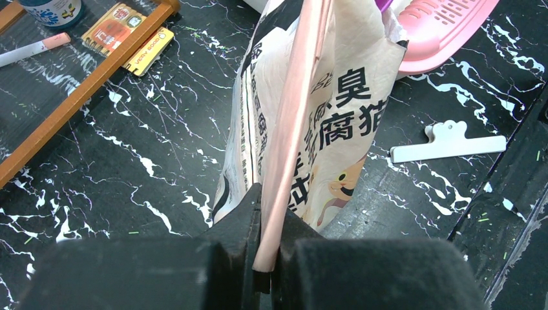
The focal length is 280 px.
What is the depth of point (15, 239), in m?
0.332
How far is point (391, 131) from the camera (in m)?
0.368
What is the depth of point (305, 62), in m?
0.090
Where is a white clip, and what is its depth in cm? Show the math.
Pixel: (448, 144)
Edge pixels: (445, 122), (449, 156)
Apparent size = √((449 - 445)² + (156 - 122)²) = 34 px
True size ≈ 4.5 cm
Depth = focal length · true size / apparent size = 280 · 4.5 / 34 = 37.1 cm
